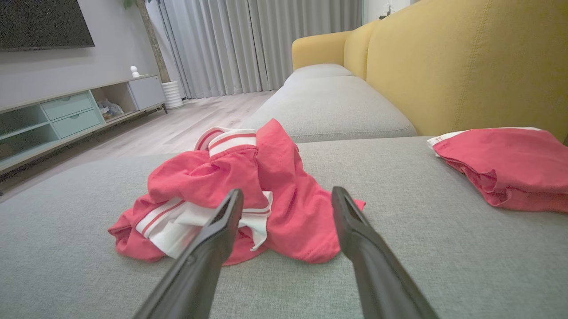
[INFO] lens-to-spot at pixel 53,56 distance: 6.2ft
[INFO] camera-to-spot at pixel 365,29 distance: 4.9ft
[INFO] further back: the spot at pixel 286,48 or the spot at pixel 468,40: the spot at pixel 286,48
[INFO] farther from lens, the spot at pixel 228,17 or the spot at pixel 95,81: the spot at pixel 228,17
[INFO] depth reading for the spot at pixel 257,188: 0.6ft
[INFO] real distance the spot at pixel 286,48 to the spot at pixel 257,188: 12.0ft
